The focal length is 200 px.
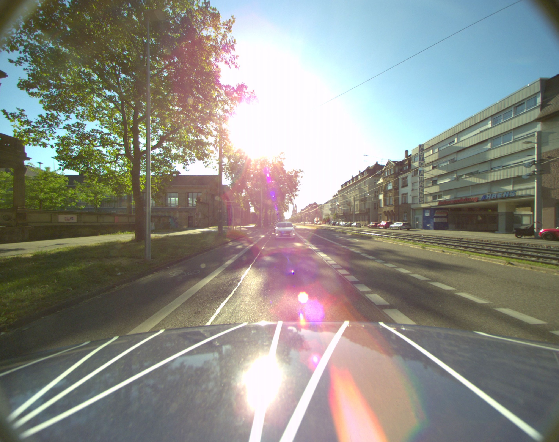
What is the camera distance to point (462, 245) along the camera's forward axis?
1345 centimetres

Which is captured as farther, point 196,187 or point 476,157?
point 196,187

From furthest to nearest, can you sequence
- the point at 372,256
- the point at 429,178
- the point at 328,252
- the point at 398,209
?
the point at 398,209 → the point at 429,178 → the point at 328,252 → the point at 372,256

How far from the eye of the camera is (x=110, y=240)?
1290 cm

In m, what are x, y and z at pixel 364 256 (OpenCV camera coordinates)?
(3.73, 1.48, 8.76)

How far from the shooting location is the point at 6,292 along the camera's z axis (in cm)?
405

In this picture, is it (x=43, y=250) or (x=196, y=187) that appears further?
(x=196, y=187)

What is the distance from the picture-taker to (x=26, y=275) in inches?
206

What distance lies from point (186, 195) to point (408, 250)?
125ft

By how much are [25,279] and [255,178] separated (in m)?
44.6

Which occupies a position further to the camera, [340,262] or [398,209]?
[398,209]

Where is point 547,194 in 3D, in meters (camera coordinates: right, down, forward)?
(26.51, -2.80, 19.47)

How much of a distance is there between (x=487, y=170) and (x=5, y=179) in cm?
5038

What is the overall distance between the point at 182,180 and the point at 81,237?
28.8m

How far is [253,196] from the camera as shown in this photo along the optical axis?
55.1 meters

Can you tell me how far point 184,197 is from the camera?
38188 millimetres

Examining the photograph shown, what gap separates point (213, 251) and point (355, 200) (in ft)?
214

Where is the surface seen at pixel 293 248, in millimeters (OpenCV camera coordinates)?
(756, 1517, 11573)

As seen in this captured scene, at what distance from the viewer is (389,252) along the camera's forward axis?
9.76 metres

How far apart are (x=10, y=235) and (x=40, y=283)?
9.83m

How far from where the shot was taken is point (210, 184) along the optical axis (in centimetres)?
3863

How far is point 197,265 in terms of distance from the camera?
7.59m

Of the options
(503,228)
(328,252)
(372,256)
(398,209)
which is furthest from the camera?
(398,209)
